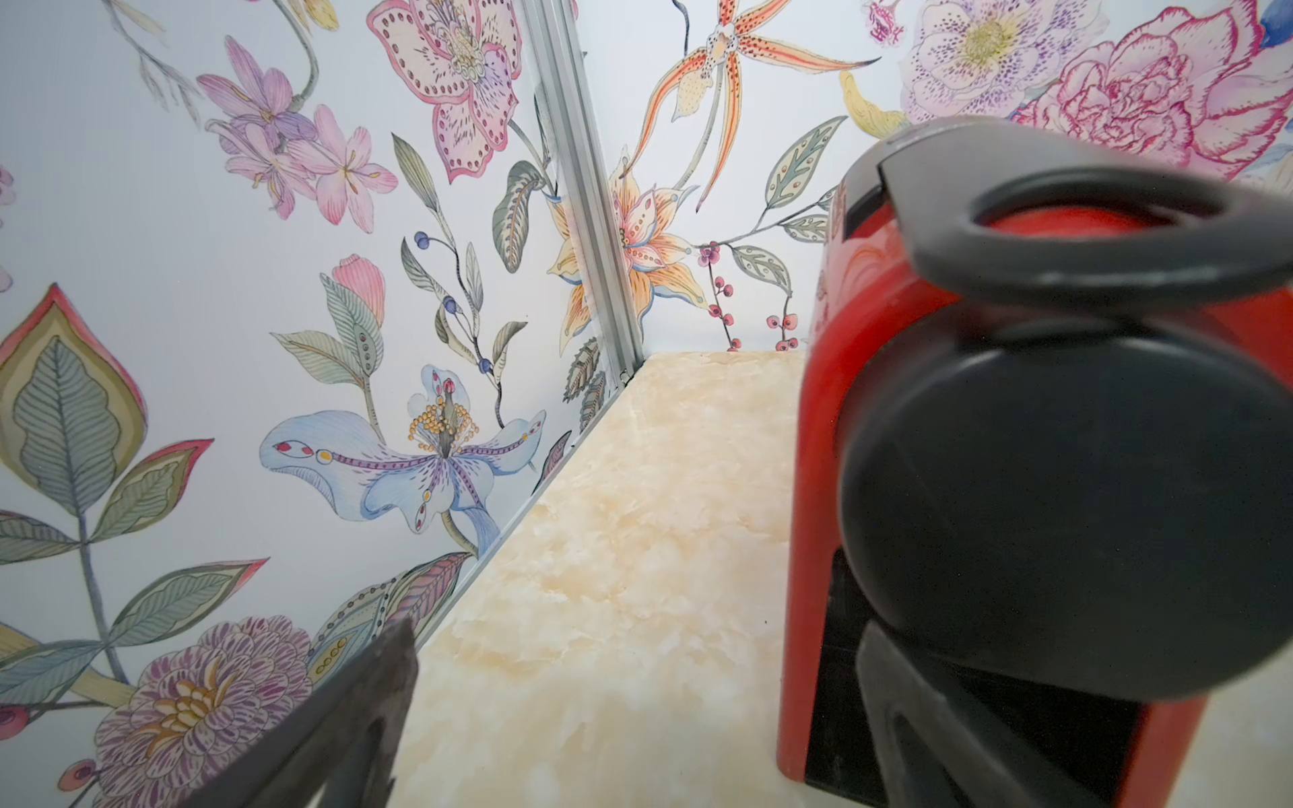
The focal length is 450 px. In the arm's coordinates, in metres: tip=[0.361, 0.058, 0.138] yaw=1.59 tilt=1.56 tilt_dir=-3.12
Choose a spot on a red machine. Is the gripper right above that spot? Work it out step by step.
Red machine: at (874, 419)
Where the gripper would land: below the picture
Gap right in the picture ≈ 0.047 m
Gap up in the picture ≈ 0.004 m
Picture right, in the arm's axes = (cos(yaw), sin(yaw)) = (cos(1.59), sin(1.59)) = (-0.019, 1.000)
Picture up, in the arm's axes = (-sin(yaw), cos(yaw)) = (-1.000, -0.019)
Move = gap right × picture right + gap up × picture up = 0.047 × (-0.019, 1.000) + 0.004 × (-1.000, -0.019) = (-0.005, 0.047) m
Goal = tip + move = (0.361, 0.058) + (-0.005, 0.047) = (0.356, 0.105) m
Distance to move = √((-0.005)² + 0.047²) = 0.047 m
Lined up (within 0.02 m)? 0.047 ≥ 0.02, so no
